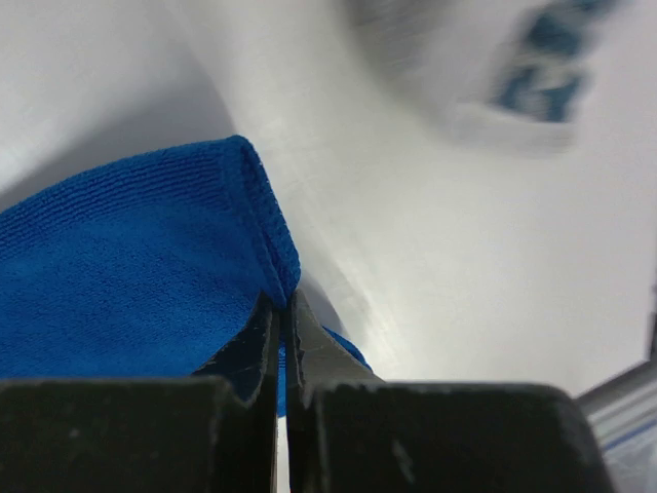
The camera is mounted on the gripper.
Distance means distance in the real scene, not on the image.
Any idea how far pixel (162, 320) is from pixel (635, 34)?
7.8 inches

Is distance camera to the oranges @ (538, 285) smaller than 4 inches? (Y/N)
Not found

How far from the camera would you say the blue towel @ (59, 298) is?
5.7 inches

